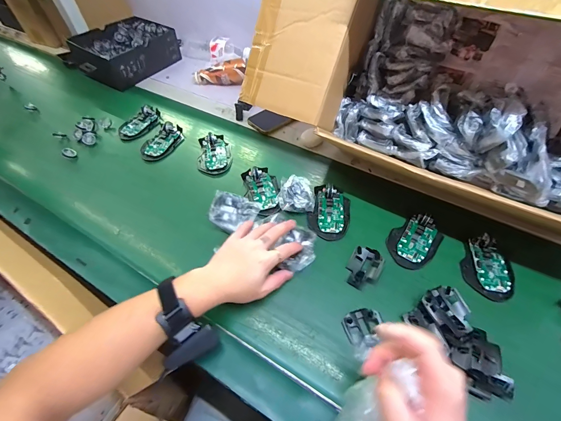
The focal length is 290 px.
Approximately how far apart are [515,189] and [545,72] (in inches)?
7.72

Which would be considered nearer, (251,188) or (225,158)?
(251,188)

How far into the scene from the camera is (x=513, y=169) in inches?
17.06

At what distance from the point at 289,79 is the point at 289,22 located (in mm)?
86

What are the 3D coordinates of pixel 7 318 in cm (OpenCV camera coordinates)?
(-51.1, 20.1, 53.6)

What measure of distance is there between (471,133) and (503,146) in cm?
4.8

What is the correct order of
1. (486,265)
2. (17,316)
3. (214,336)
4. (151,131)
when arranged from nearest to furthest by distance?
(214,336)
(486,265)
(17,316)
(151,131)

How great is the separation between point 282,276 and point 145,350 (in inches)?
7.82

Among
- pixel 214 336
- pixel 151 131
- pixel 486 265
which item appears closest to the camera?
pixel 214 336

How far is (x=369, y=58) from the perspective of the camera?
1.660ft

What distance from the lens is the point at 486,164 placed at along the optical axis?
46.6 centimetres

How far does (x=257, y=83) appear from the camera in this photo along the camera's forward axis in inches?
20.42

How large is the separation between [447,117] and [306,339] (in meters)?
0.414

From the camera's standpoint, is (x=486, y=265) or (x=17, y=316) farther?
(x=17, y=316)

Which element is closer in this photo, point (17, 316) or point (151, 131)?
point (17, 316)

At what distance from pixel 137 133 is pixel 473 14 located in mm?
710

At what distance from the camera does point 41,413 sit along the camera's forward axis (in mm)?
273

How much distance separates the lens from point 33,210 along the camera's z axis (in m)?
0.570

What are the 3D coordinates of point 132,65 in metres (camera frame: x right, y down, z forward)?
(-0.400, -0.389, 0.772)

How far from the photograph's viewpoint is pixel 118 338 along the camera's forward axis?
0.317 m

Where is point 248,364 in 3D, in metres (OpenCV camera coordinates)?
(-0.042, 0.203, 0.378)

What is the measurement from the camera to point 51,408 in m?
0.279

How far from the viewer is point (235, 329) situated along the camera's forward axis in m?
0.410
